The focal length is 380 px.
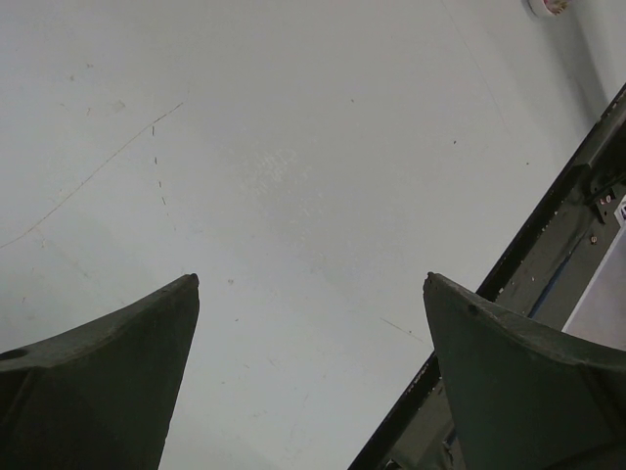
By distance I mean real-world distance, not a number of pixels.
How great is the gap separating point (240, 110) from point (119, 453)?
23.6cm

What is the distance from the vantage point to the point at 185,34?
257 mm

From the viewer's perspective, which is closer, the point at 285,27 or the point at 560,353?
the point at 560,353

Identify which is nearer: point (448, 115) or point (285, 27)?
point (285, 27)

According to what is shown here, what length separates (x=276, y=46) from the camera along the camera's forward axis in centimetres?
28.9

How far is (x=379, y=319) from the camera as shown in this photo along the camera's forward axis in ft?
1.114

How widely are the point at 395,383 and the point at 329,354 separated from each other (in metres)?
0.080

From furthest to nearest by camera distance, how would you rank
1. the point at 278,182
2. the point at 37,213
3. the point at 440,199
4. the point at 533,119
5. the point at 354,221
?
the point at 533,119 → the point at 440,199 → the point at 354,221 → the point at 278,182 → the point at 37,213

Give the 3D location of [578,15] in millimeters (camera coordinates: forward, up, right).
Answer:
(484, 284, 335)

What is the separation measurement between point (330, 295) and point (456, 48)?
0.909 ft

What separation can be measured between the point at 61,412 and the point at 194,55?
25.0 centimetres

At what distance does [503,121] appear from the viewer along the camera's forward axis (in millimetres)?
417

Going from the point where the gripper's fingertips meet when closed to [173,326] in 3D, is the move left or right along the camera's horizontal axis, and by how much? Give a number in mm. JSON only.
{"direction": "left", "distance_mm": 44}

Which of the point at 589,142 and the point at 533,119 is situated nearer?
the point at 533,119

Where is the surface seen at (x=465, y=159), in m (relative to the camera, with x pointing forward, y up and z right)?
(0.389, 0.080, 0.152)

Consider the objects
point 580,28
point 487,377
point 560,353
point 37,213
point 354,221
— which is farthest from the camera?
point 580,28

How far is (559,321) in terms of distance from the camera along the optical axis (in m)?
0.469

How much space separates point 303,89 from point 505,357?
26.4 centimetres

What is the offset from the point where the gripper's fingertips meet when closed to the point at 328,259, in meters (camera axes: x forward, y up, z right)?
(0.164, -0.001, 0.012)

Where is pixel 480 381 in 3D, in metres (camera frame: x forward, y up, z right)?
(0.098, -0.037, 0.043)

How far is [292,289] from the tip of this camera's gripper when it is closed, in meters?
0.152

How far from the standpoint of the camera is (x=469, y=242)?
395 millimetres

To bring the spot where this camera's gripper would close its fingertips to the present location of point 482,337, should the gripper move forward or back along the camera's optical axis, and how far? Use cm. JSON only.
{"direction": "back", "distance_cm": 5.2}

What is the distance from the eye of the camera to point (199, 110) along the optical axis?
26.3cm

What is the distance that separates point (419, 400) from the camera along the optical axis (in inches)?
14.39

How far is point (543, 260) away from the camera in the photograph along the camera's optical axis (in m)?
0.453

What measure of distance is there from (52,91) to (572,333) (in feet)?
1.930
